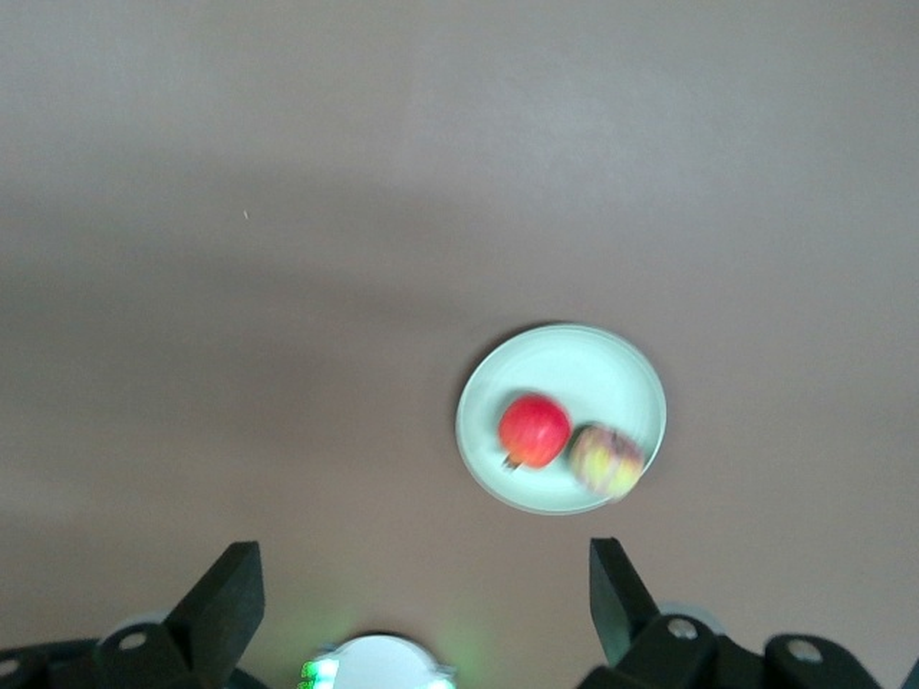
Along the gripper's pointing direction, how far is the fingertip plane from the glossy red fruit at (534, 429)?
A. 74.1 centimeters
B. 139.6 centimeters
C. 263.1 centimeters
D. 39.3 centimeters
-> D
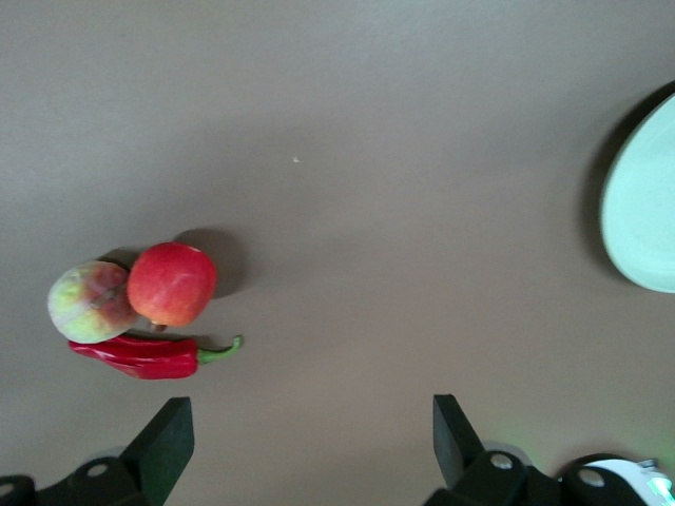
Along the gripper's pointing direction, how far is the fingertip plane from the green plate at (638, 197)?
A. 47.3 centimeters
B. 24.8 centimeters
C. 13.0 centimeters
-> B
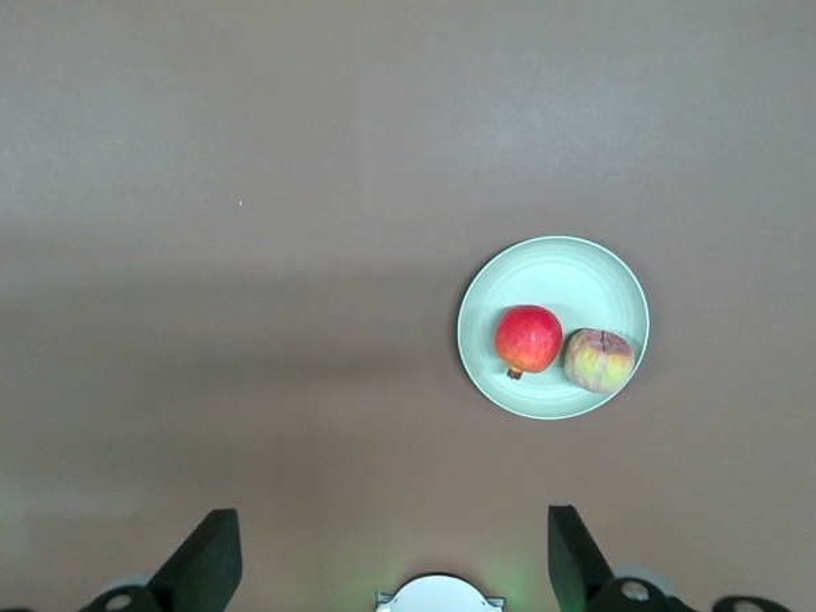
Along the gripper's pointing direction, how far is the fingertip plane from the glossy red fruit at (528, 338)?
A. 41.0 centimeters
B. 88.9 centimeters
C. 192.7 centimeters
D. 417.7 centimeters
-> A
